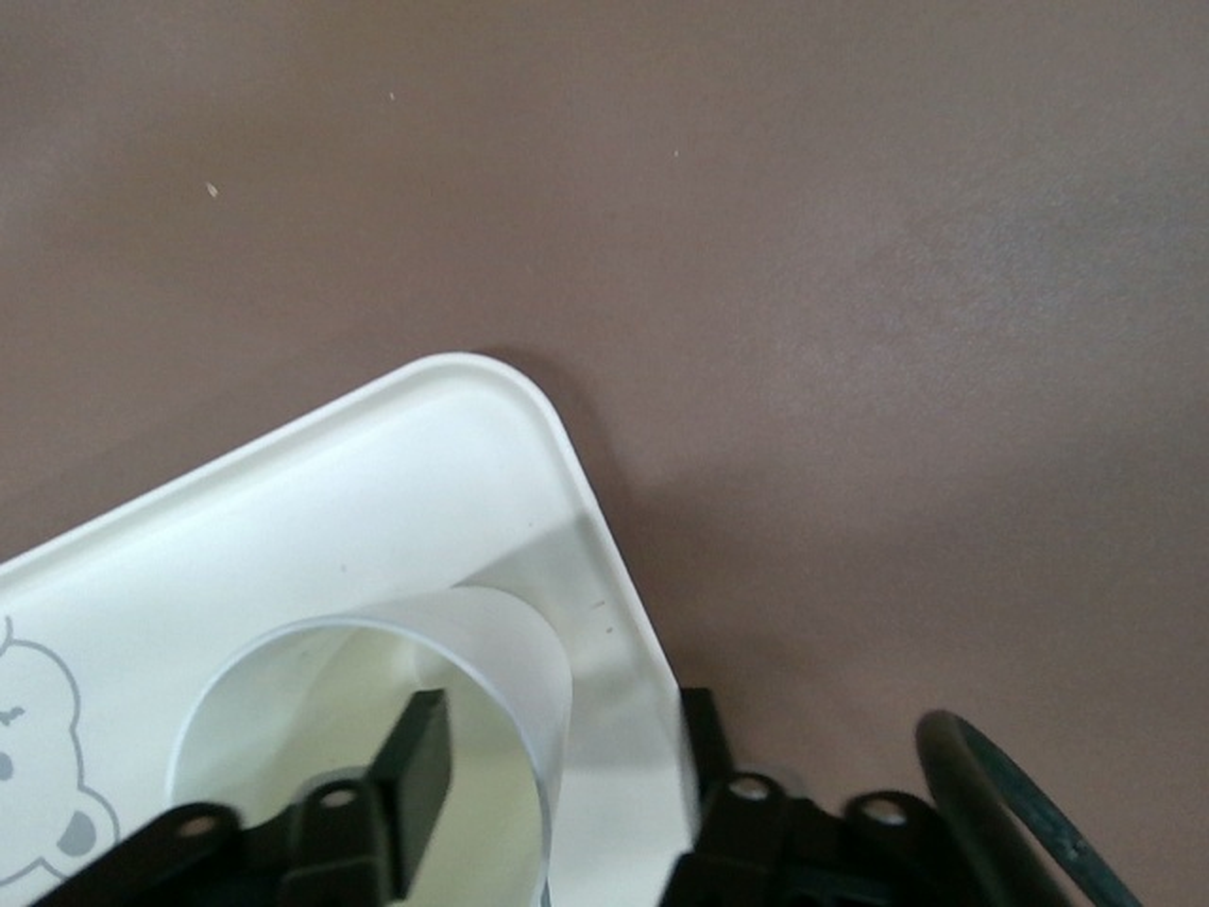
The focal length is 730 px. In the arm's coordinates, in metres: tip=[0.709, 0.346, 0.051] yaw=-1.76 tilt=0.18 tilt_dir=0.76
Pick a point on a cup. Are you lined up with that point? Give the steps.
Cup: at (492, 641)
Spot straight below the gripper: (561, 722)
Offset right in the picture ~ -0.015 m
Offset up in the picture ~ 0.019 m
Picture right, in the arm's axes = (cos(yaw), sin(yaw)) = (cos(-1.76), sin(-1.76)) = (-0.188, -0.982)
Picture up, in the arm's axes = (-sin(yaw), cos(yaw)) = (0.982, -0.188)
Move = offset right * picture right + offset up * picture up = -0.015 * (-0.188, -0.982) + 0.019 * (0.982, -0.188) = (0.021, 0.011) m
Target = tip + move = (0.709, 0.346) + (0.021, 0.011) = (0.730, 0.357) m
Length of the move = sqrt(0.021**2 + 0.011**2) = 0.024 m
Lined up (within 0.02 m)? 0.024 >= 0.02, so no
